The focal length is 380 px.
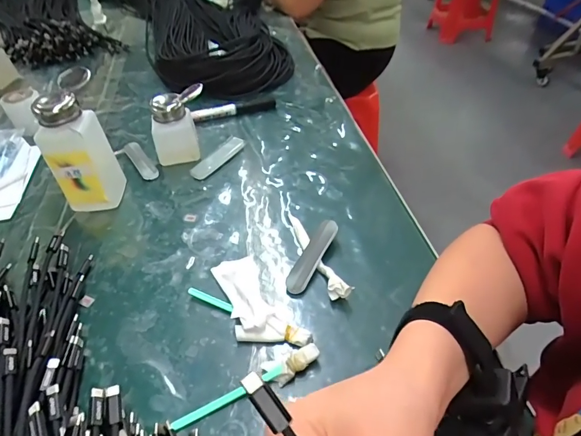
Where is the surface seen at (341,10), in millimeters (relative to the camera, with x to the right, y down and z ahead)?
(186, -764, 1416)

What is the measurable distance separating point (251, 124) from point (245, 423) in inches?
16.19

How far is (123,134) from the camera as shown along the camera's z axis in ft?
1.835

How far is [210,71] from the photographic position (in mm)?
668

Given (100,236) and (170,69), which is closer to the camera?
(100,236)

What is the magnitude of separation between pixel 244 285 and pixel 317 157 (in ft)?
0.756

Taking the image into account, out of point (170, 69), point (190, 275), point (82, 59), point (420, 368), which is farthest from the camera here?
point (82, 59)

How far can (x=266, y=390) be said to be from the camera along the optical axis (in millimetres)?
161

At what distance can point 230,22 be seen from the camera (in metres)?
0.807

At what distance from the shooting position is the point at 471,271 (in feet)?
0.963

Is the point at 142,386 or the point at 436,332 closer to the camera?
the point at 436,332

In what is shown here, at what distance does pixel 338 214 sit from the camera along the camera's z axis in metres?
0.425

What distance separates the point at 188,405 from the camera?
11.31 inches

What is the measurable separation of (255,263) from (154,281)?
0.319 ft

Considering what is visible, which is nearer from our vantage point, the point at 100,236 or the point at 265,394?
the point at 265,394

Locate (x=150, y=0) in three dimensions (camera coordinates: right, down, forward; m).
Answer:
(-0.339, -0.526, 0.932)

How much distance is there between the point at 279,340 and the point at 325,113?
381 millimetres

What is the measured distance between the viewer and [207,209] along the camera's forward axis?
437 mm

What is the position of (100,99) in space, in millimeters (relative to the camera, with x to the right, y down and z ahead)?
(-316, -197, 639)

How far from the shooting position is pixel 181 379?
301 mm

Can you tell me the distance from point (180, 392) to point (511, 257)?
27.1 centimetres

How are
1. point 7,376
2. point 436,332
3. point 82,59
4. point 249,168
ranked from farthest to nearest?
point 82,59 > point 249,168 > point 7,376 > point 436,332

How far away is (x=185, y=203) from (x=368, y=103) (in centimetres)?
103.8
